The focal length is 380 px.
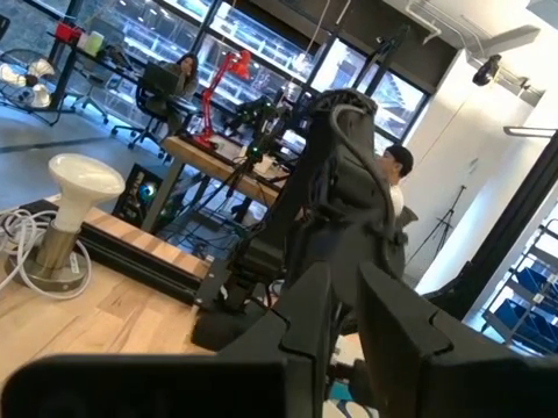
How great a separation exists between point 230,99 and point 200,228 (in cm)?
199.4

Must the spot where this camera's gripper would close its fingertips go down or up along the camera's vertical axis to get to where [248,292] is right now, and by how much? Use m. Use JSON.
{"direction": "down", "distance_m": 0.126}

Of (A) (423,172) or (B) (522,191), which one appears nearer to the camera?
(B) (522,191)

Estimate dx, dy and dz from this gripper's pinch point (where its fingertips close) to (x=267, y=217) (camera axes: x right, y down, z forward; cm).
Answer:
(-3.6, -0.5, 52.2)

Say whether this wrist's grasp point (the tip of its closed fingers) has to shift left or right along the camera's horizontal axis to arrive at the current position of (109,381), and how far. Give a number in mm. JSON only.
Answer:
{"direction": "left", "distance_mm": 35}

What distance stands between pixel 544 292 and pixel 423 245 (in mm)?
1307

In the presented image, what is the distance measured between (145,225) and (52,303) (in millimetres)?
1634

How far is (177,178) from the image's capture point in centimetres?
207.2

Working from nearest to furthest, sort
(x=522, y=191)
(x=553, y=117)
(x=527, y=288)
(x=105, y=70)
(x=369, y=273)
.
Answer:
1. (x=369, y=273)
2. (x=522, y=191)
3. (x=553, y=117)
4. (x=527, y=288)
5. (x=105, y=70)

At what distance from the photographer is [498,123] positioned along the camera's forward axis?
12.590 feet

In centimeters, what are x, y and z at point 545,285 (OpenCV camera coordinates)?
(278.9, 79.7, 368.7)

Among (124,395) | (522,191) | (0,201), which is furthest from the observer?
(0,201)

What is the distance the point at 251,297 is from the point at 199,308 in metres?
0.09

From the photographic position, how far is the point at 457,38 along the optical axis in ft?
12.46

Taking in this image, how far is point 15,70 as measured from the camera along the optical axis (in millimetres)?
3780

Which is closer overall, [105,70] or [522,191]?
[522,191]

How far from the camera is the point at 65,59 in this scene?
162.40 inches

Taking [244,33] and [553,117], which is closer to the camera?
[553,117]

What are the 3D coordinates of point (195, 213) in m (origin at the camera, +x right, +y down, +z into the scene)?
(-0.646, 0.033, 3.019)

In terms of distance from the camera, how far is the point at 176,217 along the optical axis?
268.9cm

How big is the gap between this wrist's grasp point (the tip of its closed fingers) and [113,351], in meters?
0.47

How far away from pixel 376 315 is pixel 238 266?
0.58 metres

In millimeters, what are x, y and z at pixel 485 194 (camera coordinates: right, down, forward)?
(2217, -156, 3867)

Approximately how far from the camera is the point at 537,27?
10.061 ft

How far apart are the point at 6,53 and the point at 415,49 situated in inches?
168.45

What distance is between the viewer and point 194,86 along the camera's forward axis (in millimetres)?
4017

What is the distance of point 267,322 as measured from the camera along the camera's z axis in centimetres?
6.8
